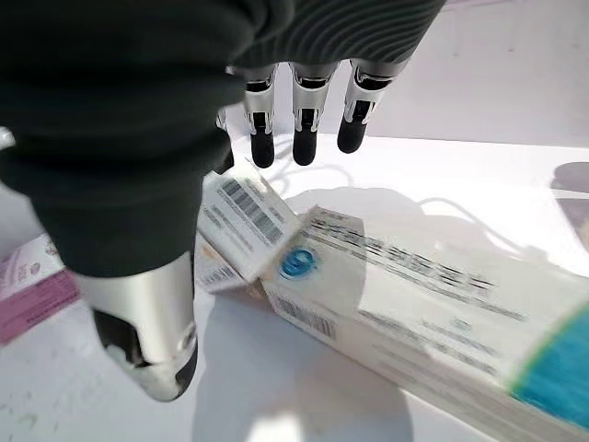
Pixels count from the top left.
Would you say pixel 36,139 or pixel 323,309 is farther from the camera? Pixel 323,309
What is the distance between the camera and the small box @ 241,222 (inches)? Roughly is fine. 5 in
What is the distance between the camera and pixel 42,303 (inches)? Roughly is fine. 7 in
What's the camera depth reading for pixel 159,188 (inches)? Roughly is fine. 2 in
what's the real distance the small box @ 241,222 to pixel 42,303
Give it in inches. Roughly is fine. 6 in
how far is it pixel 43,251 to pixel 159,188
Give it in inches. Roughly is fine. 8 in
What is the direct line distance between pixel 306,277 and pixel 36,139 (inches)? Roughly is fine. 4 in
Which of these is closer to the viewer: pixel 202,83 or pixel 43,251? Pixel 202,83
